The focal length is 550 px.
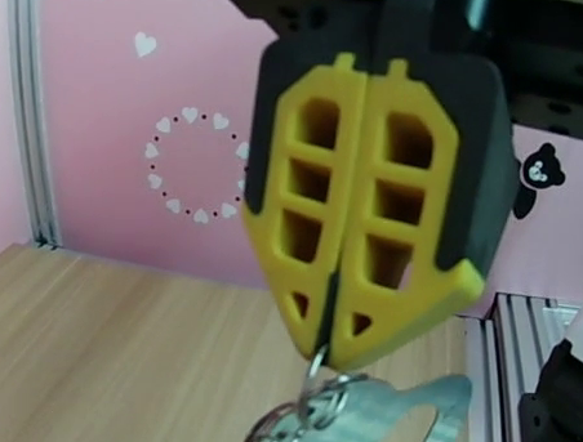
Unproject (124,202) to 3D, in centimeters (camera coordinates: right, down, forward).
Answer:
(-25.9, -2.8, 81.1)

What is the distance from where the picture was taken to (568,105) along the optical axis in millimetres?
118

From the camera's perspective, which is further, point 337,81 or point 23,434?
point 23,434

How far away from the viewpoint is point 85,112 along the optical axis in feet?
2.51

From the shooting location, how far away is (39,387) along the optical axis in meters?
0.51

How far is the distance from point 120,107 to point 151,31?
0.12m

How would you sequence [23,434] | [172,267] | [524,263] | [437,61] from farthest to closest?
[172,267], [524,263], [23,434], [437,61]

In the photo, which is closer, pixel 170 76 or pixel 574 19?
pixel 574 19

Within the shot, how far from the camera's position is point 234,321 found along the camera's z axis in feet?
2.11

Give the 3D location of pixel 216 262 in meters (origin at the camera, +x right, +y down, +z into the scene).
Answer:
(-0.113, 0.062, 0.811)

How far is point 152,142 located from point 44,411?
0.42 m

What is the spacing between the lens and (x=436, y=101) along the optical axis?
9.3 centimetres

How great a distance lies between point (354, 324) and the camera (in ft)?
0.35

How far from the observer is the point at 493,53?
10.5 cm

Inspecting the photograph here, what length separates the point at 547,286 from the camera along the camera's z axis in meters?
0.70

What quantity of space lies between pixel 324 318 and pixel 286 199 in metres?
0.03

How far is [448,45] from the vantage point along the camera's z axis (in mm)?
91

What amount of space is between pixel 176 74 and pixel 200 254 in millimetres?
272

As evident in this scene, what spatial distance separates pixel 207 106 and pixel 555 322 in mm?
556

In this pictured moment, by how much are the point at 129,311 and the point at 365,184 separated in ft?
1.98

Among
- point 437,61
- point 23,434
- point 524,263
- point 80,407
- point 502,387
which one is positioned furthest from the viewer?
point 524,263

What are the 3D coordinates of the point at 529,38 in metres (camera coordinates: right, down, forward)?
(0.051, -0.039, 0.103)

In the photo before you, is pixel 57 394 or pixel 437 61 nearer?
pixel 437 61
